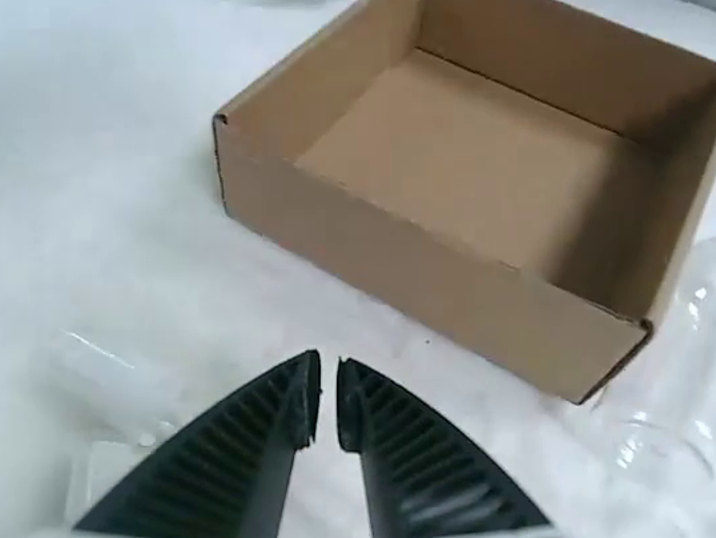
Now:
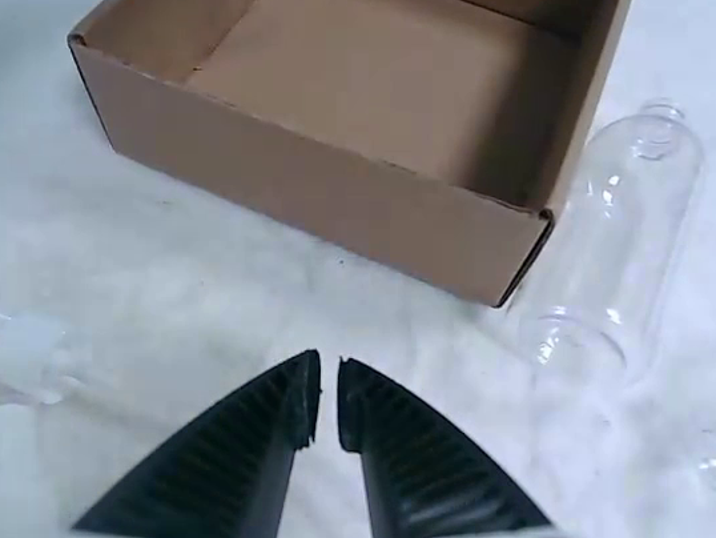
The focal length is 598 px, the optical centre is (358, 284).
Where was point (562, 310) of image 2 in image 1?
[644, 416]
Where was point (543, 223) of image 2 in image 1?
[643, 332]
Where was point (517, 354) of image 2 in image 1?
[596, 456]
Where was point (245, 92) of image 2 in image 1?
[349, 174]
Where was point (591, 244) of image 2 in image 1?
[676, 353]
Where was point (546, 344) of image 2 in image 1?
[628, 447]
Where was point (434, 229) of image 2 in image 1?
[527, 322]
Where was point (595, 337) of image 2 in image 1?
[677, 448]
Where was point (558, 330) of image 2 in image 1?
[640, 436]
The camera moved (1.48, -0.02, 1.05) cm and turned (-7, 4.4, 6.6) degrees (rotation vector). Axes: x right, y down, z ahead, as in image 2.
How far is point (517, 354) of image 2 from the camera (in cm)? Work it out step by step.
In image 1: (596, 456)
Lens distortion: small
With the camera's turn undone = (596, 456) rotated by (7, -4.4, -6.6) degrees = (552, 352)
Parallax in x = 552 - 517 = 35 px
Pixels from centre = 552 - 358 = 194 px
Depth = (focal length * move right - pixels from centre * move ahead) / parallax = (598 * 1.48 - 194 * 1.05) / 35 = (885.04 - 203.7) / 35 = 681.34 / 35 = 19.5 cm
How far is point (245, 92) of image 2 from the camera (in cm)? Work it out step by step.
In image 1: (349, 174)
Lens distortion: small
With the camera's turn undone = (349, 174) rotated by (7, -4.4, -6.6) degrees = (285, 100)
Parallax in x = 285 - 245 = 40 px
Pixels from centre = 285 - 358 = -73 px
Depth = (focal length * move right - pixels from centre * move ahead) / parallax = (598 * 1.48 - (-73) * 1.05) / 40 = (885.04 - (-76.65)) / 40 = 961.69 / 40 = 24.0 cm
